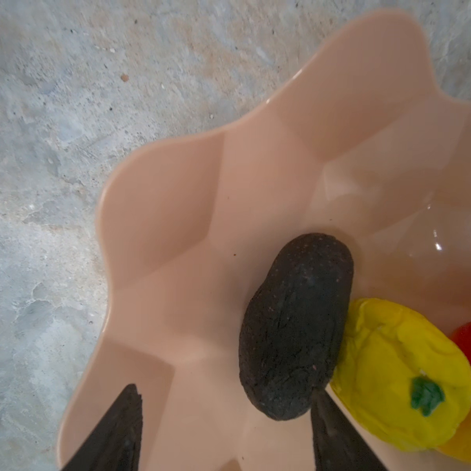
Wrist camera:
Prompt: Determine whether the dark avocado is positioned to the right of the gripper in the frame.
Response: Yep.

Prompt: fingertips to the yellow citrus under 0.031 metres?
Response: Nope.

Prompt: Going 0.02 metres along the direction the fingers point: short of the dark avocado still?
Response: Yep.

